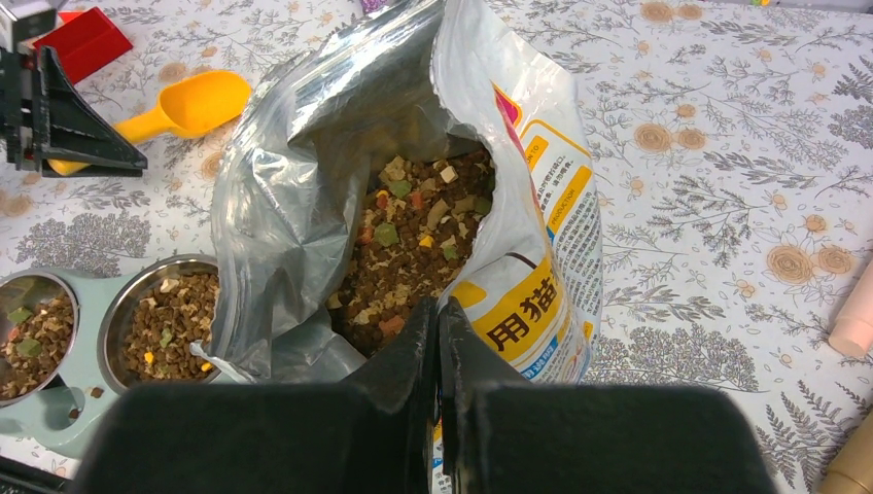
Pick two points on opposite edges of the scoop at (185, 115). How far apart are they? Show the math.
Real size ≈ 5.9 cm
Edge pixels: (173, 84), (194, 137)
Size in pixels = √((194 − 173)² + (137 − 84)²) = 57 px
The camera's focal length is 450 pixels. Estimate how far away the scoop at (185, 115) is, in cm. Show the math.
Depth = focal length × real size ÷ size in pixels = 450 × 5.9 ÷ 57 = 46.6 cm
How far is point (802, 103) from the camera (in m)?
0.492
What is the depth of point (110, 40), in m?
0.593
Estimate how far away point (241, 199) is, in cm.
23.0
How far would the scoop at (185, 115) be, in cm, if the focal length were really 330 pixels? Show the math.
Depth = focal length × real size ÷ size in pixels = 330 × 5.9 ÷ 57 = 34.2 cm
